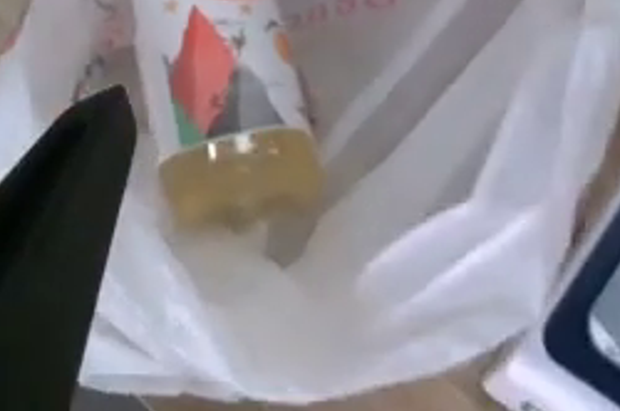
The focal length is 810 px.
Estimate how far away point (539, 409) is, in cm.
29.3
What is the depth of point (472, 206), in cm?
22.4
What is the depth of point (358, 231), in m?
0.324
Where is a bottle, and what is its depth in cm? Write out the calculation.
Position in the image: (224, 90)
Opposite edges: (136, 42), (276, 10)
Size in pixels = √((276 - 136)² + (42 - 10)²) = 144 px
Physical size ≈ 5.6 cm
Distance = focal length · physical size / size in pixels = 810 · 5.6 / 144 = 31.5 cm
